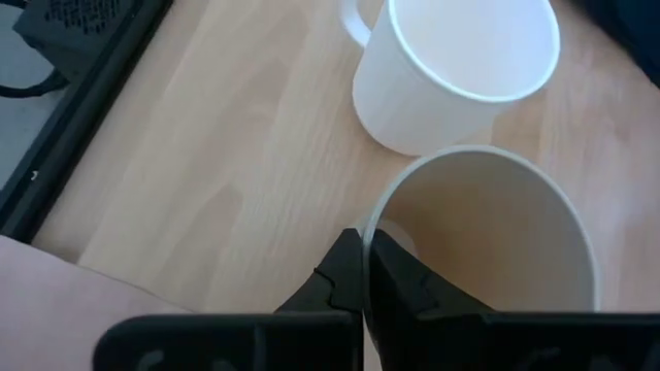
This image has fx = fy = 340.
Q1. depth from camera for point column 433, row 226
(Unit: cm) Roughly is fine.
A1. Approximately 16 cm.

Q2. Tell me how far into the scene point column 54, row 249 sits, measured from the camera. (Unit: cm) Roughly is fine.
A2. Approximately 20 cm.

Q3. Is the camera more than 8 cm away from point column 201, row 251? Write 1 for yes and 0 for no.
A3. 1

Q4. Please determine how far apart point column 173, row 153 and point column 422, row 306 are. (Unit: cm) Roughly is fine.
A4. Approximately 19 cm.

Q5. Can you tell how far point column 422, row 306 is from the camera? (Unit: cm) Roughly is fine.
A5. Approximately 6 cm.

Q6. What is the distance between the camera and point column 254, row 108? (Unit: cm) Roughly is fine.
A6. Approximately 22 cm.

